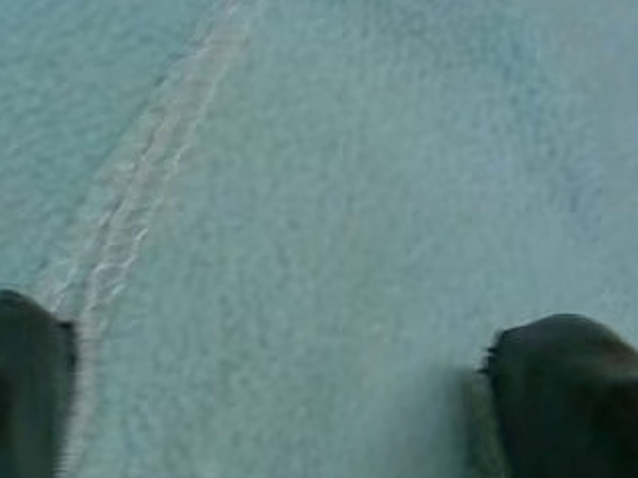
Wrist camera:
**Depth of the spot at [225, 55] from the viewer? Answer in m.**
0.113 m

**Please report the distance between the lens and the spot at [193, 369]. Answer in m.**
0.094 m

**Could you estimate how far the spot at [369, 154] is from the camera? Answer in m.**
0.117 m

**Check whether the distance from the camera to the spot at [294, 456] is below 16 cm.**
Yes

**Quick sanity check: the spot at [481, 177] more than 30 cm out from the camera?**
No

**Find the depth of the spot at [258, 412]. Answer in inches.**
3.8 in

